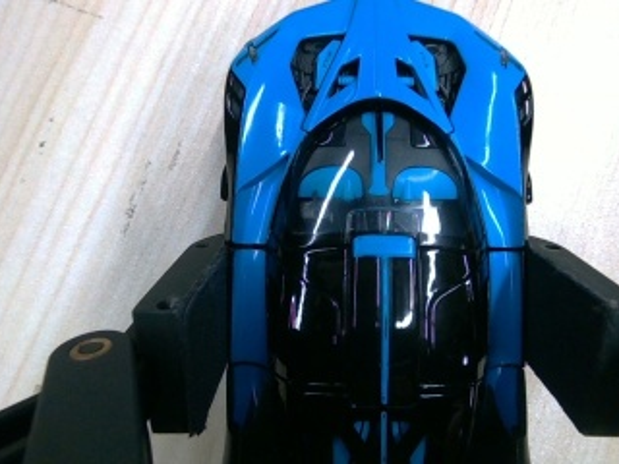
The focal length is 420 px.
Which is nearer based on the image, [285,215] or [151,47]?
[285,215]

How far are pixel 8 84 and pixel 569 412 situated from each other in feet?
0.544

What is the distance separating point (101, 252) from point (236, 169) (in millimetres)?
62

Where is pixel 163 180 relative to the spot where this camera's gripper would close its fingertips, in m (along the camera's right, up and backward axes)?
(-0.058, 0.022, -0.010)

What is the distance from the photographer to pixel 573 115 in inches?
4.41

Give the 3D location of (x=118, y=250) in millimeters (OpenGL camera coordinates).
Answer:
(-54, -5, -122)

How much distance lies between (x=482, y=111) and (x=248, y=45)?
50 millimetres

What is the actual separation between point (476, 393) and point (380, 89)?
0.059 metres

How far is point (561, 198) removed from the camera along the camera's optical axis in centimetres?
11.0

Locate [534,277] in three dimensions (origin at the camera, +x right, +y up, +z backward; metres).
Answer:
(0.043, -0.009, -0.077)

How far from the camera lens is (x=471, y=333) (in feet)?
0.240

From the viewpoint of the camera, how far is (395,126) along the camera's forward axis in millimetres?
80

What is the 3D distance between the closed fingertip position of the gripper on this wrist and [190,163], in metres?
0.058

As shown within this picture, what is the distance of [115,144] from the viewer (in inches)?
4.93

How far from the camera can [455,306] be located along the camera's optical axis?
7.3cm

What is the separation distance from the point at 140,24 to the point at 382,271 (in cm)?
10.9

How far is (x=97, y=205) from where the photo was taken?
12.4cm

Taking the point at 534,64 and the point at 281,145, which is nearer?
the point at 281,145

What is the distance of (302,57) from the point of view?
0.086m

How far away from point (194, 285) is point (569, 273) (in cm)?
6.3

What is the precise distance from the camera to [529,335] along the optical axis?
7.9 cm

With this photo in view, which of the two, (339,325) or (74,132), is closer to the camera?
(339,325)

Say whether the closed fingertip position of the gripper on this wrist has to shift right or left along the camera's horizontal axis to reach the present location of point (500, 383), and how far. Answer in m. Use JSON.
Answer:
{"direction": "right", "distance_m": 0.018}

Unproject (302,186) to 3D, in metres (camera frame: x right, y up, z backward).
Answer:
(-0.001, 0.009, -0.081)

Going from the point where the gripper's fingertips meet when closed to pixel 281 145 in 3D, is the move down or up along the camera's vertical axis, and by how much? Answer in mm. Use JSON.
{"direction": "up", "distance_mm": 24}
